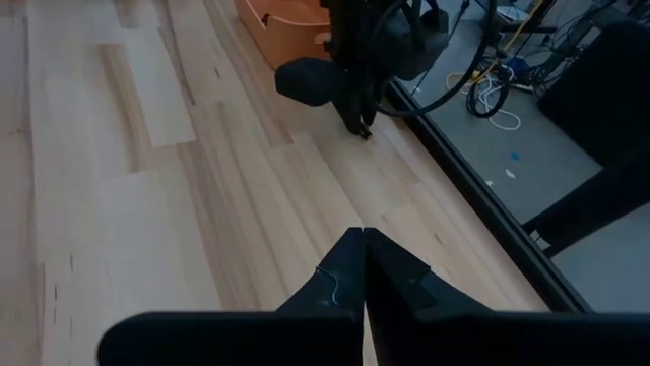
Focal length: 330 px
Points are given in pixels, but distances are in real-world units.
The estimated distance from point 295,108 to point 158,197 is 183 mm.
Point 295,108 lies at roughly 394 mm from the camera.
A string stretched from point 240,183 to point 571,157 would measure 2185 mm.
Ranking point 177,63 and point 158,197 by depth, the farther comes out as point 177,63.
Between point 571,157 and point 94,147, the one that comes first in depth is point 94,147.
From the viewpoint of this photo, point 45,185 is 272 mm away.
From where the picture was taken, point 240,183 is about 316 mm away.
